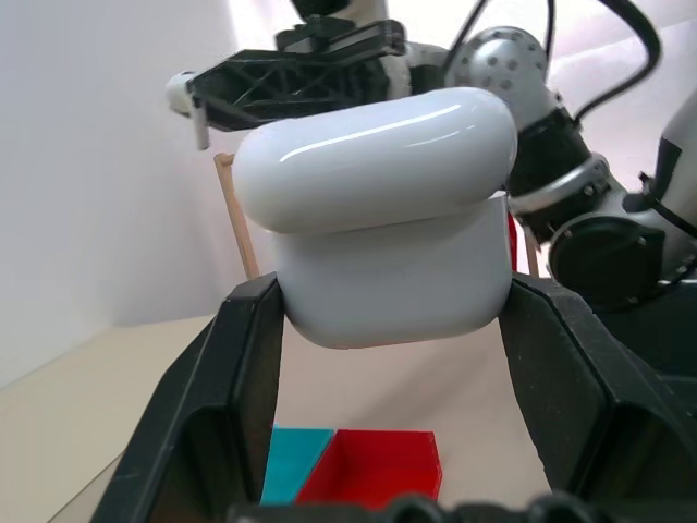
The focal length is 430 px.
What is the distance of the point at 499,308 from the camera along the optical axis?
8.9cm

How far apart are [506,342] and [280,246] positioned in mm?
52

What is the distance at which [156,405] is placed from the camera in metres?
0.061

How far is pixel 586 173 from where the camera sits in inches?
10.88

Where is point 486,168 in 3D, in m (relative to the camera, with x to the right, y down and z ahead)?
(0.024, -0.016, 0.074)

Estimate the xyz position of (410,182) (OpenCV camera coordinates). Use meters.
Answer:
(0.010, -0.014, 0.074)

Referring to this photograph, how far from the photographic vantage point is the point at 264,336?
0.078 meters

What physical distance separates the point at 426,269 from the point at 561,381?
3.2 centimetres

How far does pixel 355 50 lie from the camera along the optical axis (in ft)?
0.577

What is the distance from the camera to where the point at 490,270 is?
0.086 meters

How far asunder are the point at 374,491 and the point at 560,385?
9.99 inches

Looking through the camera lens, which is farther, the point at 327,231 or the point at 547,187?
the point at 547,187

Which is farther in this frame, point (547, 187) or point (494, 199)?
point (547, 187)

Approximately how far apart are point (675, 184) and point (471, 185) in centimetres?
24.9

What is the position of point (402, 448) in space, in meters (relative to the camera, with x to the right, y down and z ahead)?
(0.037, 0.127, 0.295)

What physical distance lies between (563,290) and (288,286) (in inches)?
2.11

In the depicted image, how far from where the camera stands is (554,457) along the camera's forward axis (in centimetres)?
7.1

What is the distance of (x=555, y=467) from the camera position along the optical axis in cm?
7.0

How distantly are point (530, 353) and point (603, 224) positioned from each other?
0.765ft

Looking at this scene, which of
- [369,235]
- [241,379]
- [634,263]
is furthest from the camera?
[634,263]

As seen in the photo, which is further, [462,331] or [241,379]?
[462,331]

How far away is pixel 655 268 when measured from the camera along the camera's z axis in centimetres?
26.7

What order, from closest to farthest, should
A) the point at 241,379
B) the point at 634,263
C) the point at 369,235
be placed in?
1. the point at 241,379
2. the point at 369,235
3. the point at 634,263
